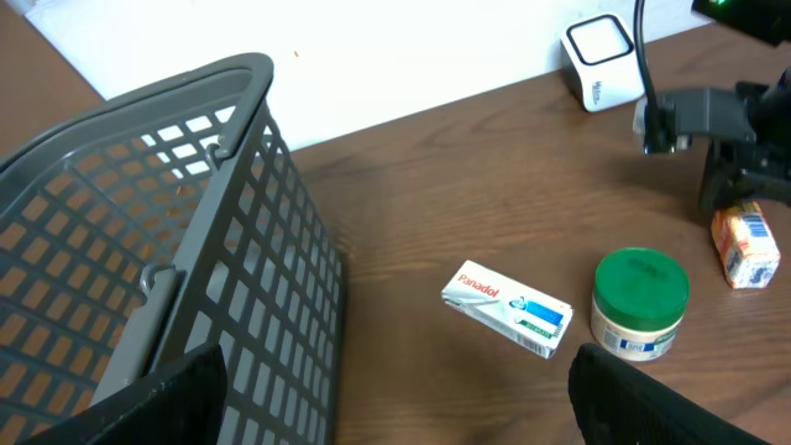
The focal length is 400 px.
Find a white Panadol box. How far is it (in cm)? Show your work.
Location: (503, 303)
Opposite edges: (452, 279), (563, 334)
Size in the image = sqrt((563 - 452)^2 + (334 - 279)^2) = 124 px
Physical size: about 12.1 cm
Depth = focal length * physical size / size in the image = 400 * 12.1 / 124 = 39.0 cm
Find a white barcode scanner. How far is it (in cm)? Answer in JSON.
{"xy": [597, 42], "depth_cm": 55.9}
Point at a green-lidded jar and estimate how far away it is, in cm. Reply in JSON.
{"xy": [640, 289], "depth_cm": 30.7}
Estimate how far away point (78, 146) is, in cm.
40.2
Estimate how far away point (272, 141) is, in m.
0.34
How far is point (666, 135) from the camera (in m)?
0.31
